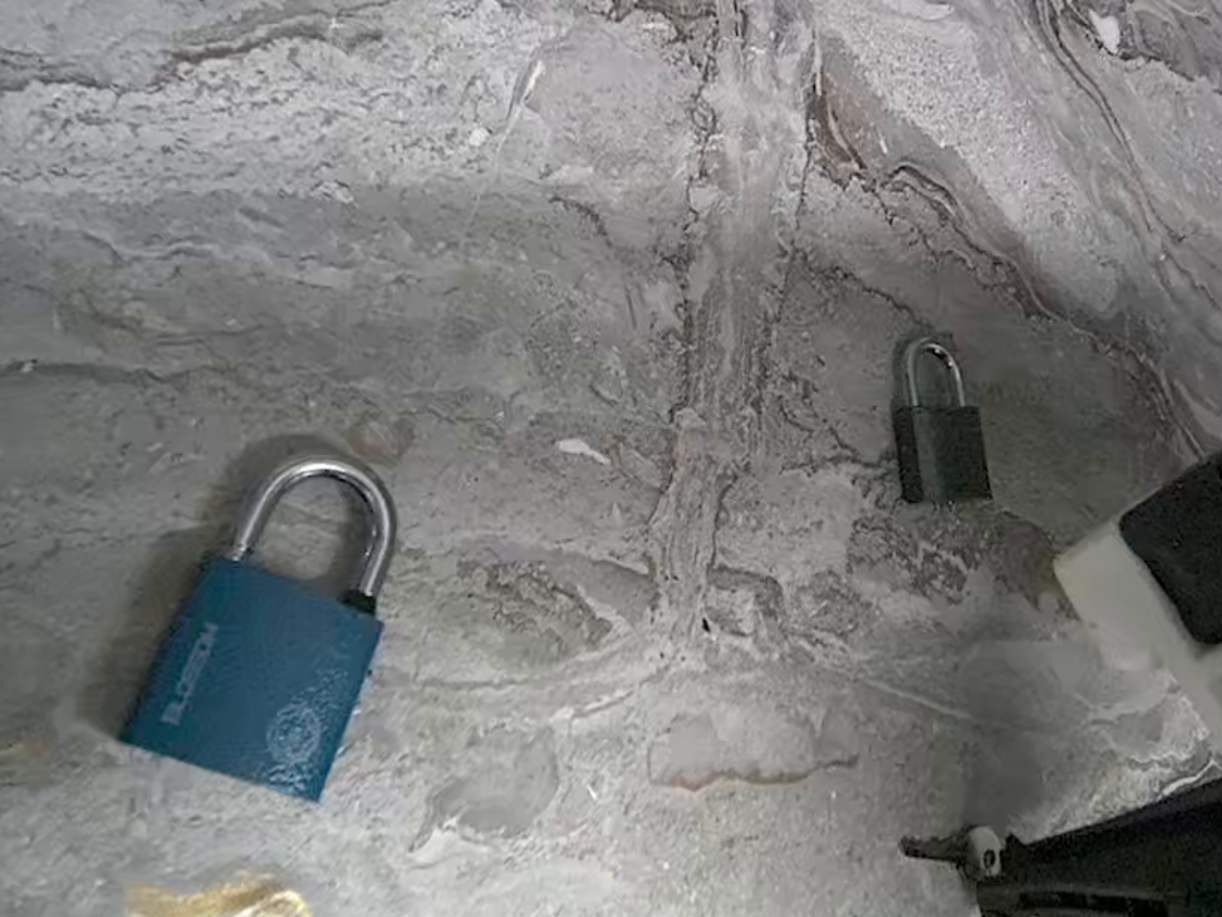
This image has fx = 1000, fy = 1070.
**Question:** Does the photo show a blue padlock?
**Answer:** yes

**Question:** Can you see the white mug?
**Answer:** no

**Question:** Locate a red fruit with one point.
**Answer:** red fruit not visible

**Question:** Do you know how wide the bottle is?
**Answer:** can't see any bottle

